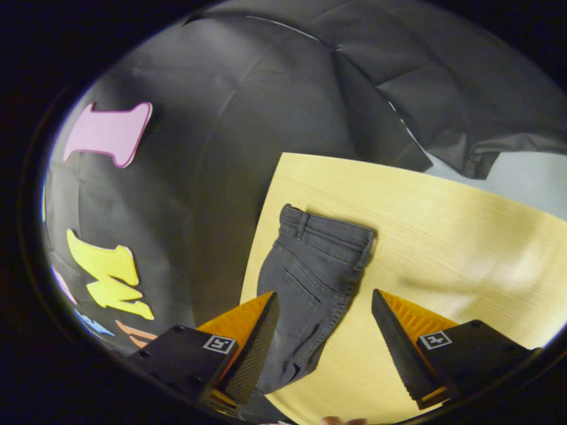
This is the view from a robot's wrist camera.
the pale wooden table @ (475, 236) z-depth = 10.2 cm
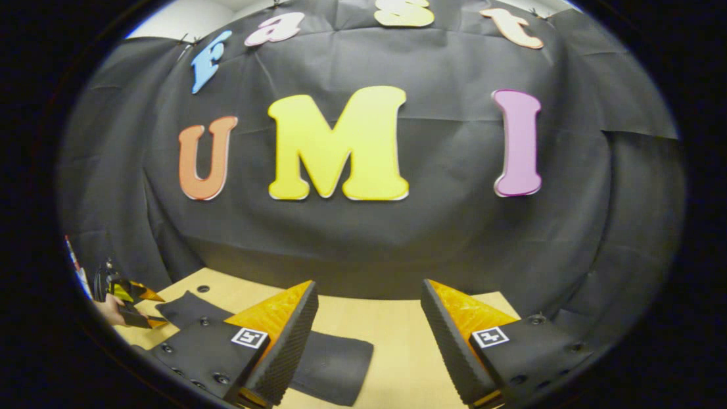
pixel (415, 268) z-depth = 61.3 cm
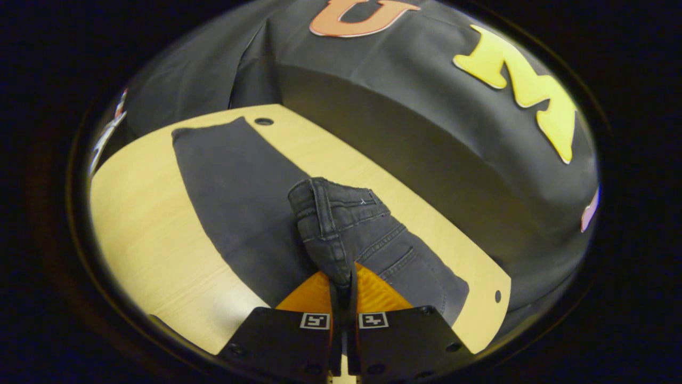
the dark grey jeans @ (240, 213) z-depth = 18.3 cm
